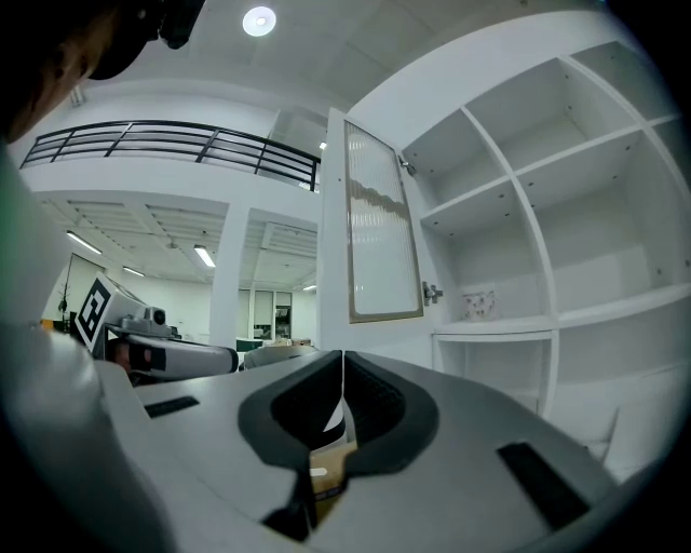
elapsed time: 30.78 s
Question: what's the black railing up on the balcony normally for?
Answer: keeping people from falling

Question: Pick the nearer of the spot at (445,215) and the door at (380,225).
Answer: The door at (380,225)

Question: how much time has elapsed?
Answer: 30.78 s

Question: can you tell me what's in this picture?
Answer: a fisheye view past a gripper's black-tipped jaws shows a white shelving unit with an open glass-paneled door, in a bright room with a railed upper level.

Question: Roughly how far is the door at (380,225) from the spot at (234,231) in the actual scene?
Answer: 1.538 m

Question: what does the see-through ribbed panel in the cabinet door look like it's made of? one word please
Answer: glass

